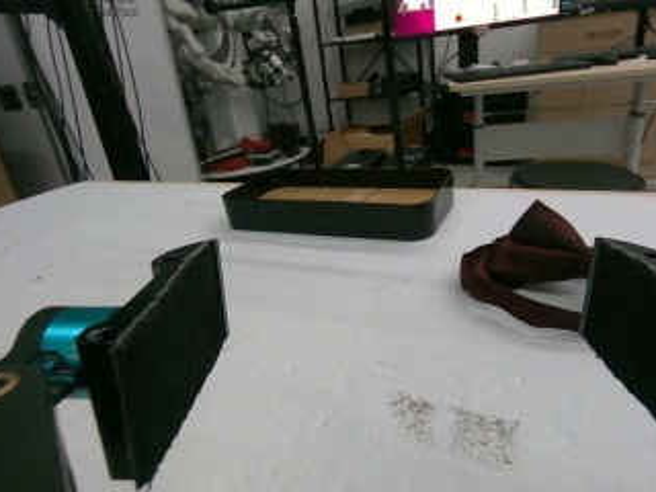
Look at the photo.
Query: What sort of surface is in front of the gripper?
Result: A white, slightly marked tabletop
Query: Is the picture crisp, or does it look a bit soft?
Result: A bit soft and grainy
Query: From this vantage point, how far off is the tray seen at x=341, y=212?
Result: 35.3 cm.
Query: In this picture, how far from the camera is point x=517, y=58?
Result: 236.5 cm.
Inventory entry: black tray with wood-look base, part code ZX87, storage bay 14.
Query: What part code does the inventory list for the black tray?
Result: The inventory lists the black tray's part code as ZX87.
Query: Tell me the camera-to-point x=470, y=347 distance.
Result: 21.5 cm.
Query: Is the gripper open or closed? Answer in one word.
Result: Open
